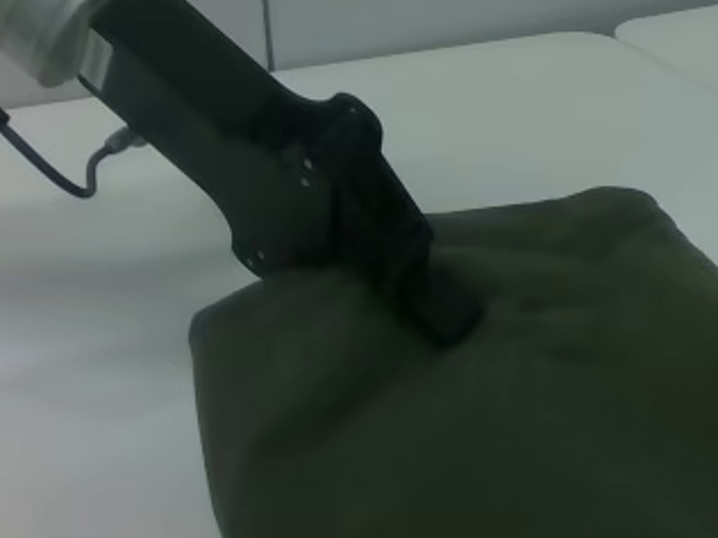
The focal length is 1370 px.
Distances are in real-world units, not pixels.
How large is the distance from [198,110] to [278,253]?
0.062 meters

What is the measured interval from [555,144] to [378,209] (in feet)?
0.769

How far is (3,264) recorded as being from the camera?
0.579 m

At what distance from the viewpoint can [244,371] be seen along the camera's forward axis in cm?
46.6

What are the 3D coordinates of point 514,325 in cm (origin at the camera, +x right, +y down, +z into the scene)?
(5.5, 2.0, 48.3)

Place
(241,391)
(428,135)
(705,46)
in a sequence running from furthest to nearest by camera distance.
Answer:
1. (705,46)
2. (428,135)
3. (241,391)

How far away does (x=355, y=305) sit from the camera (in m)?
0.474

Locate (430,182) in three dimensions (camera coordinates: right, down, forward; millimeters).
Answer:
(33, -40, 631)

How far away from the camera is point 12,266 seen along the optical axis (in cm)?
57.6

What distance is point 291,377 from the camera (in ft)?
1.495

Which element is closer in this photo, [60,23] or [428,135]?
[60,23]

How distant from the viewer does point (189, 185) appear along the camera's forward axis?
644 mm

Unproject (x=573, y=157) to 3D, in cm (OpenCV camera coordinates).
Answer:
(10.2, -5.3, 64.9)

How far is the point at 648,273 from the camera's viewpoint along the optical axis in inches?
20.18

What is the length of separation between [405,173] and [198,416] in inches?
8.65

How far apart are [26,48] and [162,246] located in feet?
0.527

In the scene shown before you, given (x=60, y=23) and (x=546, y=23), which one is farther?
(x=546, y=23)

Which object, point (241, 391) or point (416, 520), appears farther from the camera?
point (241, 391)

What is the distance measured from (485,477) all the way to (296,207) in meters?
0.110

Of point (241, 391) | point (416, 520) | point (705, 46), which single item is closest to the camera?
point (416, 520)

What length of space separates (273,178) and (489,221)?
0.450 feet

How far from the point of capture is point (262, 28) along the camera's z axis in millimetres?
789

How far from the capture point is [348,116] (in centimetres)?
45.0
